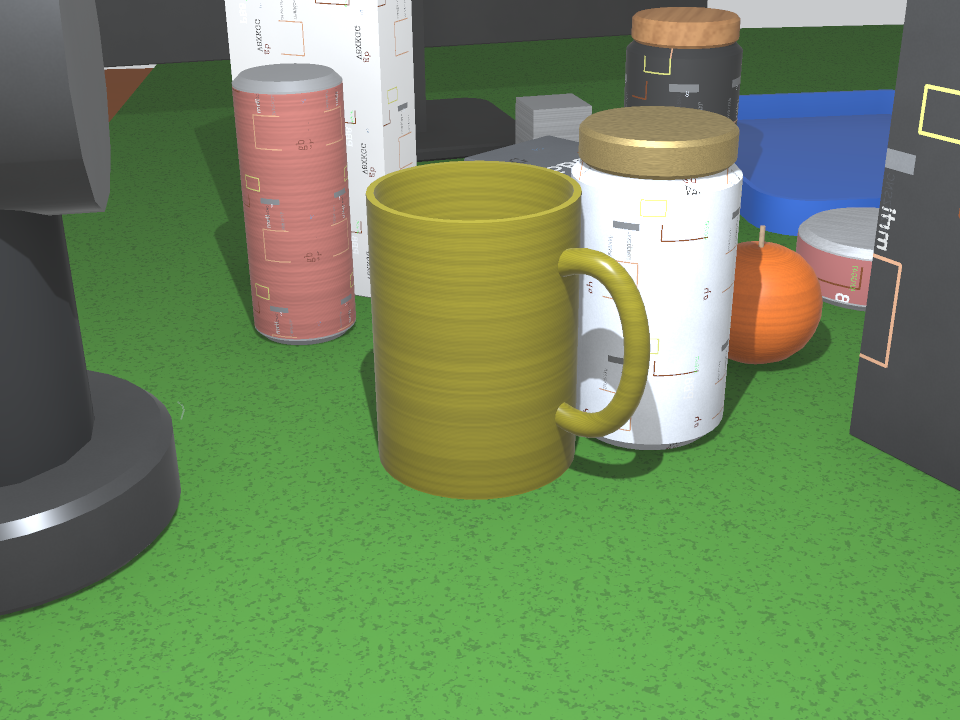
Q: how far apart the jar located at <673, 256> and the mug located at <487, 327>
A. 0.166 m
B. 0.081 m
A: B
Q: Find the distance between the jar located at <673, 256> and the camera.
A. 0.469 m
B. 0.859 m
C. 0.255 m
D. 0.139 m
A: A
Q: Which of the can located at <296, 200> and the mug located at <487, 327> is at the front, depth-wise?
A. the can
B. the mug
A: B
